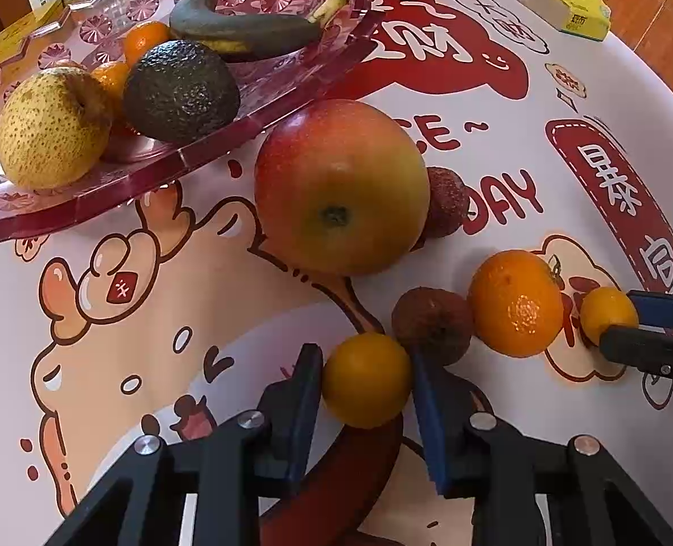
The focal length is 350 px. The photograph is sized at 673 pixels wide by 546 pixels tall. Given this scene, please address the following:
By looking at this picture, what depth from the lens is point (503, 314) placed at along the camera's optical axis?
0.118m

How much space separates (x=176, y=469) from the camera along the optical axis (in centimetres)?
6.7

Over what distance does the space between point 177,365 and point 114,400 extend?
3.7 centimetres

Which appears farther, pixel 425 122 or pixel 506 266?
pixel 425 122

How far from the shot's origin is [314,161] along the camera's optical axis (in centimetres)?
11.0

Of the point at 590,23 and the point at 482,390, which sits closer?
the point at 482,390

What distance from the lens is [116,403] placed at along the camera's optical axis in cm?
12.4

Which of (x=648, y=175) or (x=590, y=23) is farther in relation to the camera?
(x=590, y=23)

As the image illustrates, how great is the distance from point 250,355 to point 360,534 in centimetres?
8.7

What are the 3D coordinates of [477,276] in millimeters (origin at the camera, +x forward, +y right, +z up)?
(133, 56, -2)

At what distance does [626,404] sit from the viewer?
13.6cm

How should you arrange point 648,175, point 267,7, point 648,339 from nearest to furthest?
point 648,339 → point 267,7 → point 648,175

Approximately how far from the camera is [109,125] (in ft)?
0.474

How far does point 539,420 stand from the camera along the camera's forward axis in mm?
133

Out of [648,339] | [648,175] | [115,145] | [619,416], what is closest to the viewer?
[648,339]

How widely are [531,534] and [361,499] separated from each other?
0.091 meters

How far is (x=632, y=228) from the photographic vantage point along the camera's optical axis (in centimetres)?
18.8

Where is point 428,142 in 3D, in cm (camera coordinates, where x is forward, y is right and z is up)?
(19.6, 5.5, 7.9)

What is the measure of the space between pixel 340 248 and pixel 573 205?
0.558 feet

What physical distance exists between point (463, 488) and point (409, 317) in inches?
2.76

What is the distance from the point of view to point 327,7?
15.6 centimetres

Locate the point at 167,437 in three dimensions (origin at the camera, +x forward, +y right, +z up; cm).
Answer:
(12.1, -7.1, -6.8)

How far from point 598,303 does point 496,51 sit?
0.881 ft
